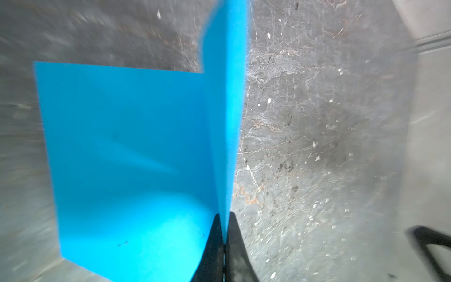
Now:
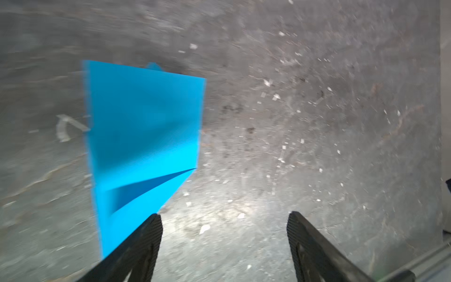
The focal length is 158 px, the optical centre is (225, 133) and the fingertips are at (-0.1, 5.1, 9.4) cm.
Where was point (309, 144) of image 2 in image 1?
[330, 203]
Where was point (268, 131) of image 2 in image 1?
[306, 190]
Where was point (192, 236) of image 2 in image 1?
out of view
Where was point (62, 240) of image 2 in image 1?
out of view
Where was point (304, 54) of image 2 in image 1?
[341, 121]
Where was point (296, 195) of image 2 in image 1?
[314, 251]
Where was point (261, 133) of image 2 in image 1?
[302, 192]
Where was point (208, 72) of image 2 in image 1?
[275, 129]
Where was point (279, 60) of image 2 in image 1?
[325, 125]
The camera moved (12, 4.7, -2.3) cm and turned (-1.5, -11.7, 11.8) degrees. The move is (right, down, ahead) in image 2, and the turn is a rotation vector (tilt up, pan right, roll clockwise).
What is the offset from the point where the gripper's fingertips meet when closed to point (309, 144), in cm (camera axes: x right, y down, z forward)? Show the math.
Same point in image 1: (330, 203)
Lens distortion: small
With the camera's turn undone = (330, 203) rotated by (1.5, 11.7, -11.8) degrees = (398, 180)
Shift in x = 398 - 309 = 89 px
Pixels from centre = 398 - 225 = 173 px
Depth = (focal length * move right - pixels from centre * move ahead) / shift = (158 * 12 - 173 * (-2.3)) / 89 = (1896 - (-397.9)) / 89 = 2293.9 / 89 = 25.8 cm
Right of the camera = (x - centre x) * depth / focal length = (309 - 225) * 25.8 / 158 = 13.7 cm
Down from the camera = (y - centre y) * depth / focal length = (144 - 133) * 25.8 / 158 = 1.8 cm
Offset = (right, down, depth) - fingertips = (13.7, 1.8, 25.8) - (-0.1, 5.1, 9.4) = (13.8, -3.3, 16.4) cm
Between the fingers? no
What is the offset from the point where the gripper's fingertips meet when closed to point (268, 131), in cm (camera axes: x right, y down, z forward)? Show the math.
Same point in image 1: (306, 190)
Lens distortion: small
With the camera's turn undone = (306, 190) rotated by (1.5, 11.7, -11.8) degrees = (363, 170)
Shift in x = 363 - 268 = 95 px
Pixels from centre = 363 - 225 = 138 px
Depth = (focal length * move right - pixels from centre * move ahead) / shift = (158 * 12 - 138 * (-2.3)) / 95 = (1896 - (-317.4)) / 95 = 2213.4 / 95 = 23.3 cm
Right of the camera = (x - centre x) * depth / focal length = (268 - 225) * 23.3 / 158 = 6.3 cm
Down from the camera = (y - centre y) * depth / focal length = (131 - 133) * 23.3 / 158 = -0.3 cm
Offset = (right, down, depth) - fingertips = (6.3, -0.3, 23.3) - (-0.1, 5.1, 9.4) = (6.4, -5.4, 13.9) cm
Between the fingers? no
